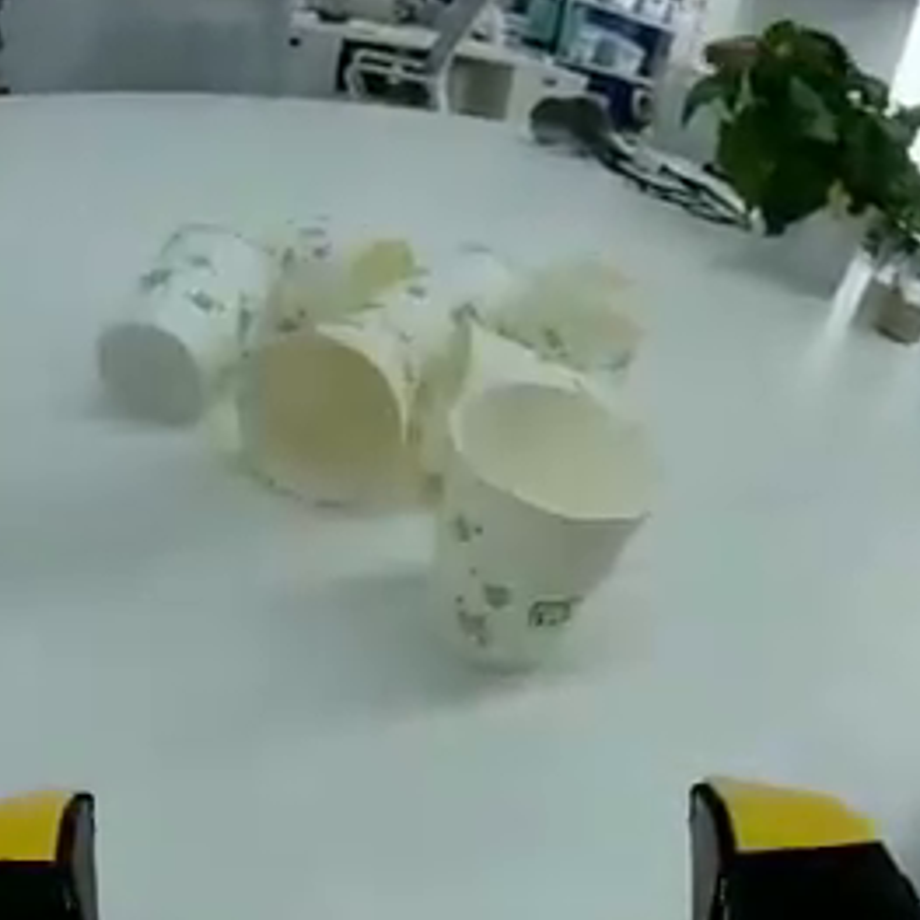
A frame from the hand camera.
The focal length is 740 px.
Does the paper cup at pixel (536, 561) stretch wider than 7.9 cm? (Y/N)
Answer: N
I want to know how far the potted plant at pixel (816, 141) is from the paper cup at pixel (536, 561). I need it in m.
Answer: 0.723 m
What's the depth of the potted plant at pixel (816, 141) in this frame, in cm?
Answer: 66.5 cm
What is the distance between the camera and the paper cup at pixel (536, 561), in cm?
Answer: 21.6 cm
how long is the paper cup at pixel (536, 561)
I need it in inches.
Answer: 3.9 in
